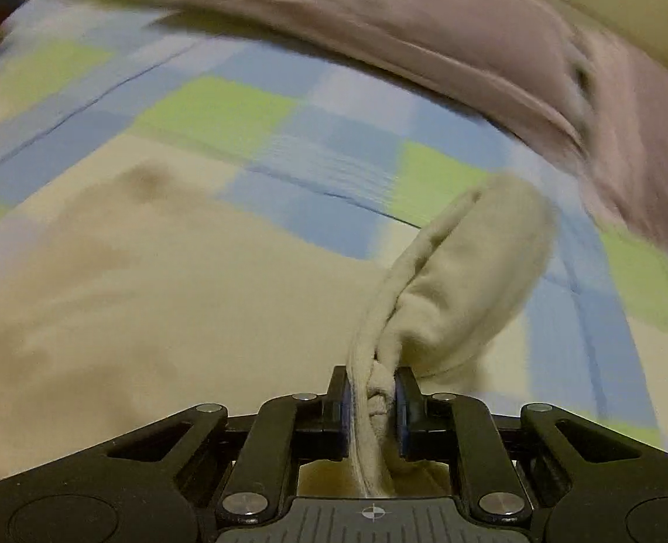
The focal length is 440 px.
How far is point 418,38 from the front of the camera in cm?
60.4

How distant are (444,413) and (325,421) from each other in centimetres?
2.8

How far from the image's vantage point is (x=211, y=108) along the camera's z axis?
50.2 cm

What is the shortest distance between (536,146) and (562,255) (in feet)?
0.83

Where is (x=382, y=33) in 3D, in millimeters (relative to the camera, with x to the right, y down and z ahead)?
(68, -369, 608)

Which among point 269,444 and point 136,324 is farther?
point 136,324

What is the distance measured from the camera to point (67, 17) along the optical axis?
658mm

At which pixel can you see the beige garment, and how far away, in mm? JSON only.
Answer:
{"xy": [99, 289], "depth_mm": 249}

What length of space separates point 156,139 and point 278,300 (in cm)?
26.4

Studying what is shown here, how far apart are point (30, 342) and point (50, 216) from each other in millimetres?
148

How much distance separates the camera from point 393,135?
21.88 inches

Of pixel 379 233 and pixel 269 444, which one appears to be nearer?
pixel 269 444

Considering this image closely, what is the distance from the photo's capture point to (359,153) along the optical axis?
50.1cm

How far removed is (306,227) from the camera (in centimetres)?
38.8

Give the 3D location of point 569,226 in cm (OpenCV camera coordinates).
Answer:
(30.5, -5.9, 51.0)

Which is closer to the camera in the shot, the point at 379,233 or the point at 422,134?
the point at 379,233

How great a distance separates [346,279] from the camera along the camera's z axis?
1.056 feet

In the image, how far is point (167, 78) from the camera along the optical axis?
21.23 inches
